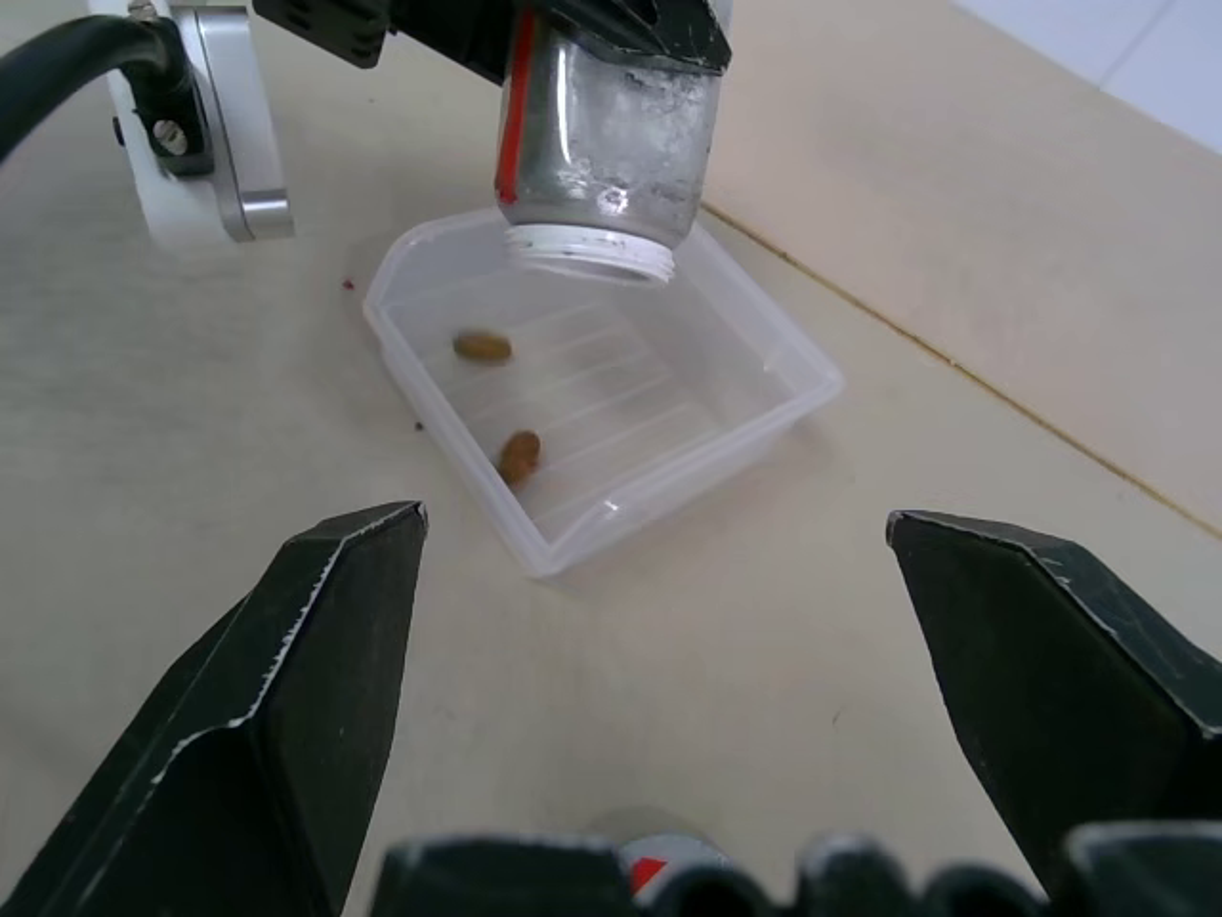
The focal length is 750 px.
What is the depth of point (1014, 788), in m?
0.08
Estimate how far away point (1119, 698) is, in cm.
6.3
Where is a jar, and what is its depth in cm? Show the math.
Position in the image: (604, 142)
Opposite edges: (576, 273), (618, 63)
Size in the image = √((618 - 576)² + (273 - 63)²) = 214 px
Physical size ≈ 4.3 cm
Depth = focal length × physical size / size in the image = 750 × 4.3 / 214 = 15.1 cm
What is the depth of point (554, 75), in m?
0.15
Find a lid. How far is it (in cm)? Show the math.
Position in the image: (587, 253)
Opposite edges: (507, 242), (672, 263)
Size in the image = √((672 - 507)² + (263 - 242)²) = 166 px
Physical size ≈ 3.6 cm
Depth = focal length × physical size / size in the image = 750 × 3.6 / 166 = 16.3 cm
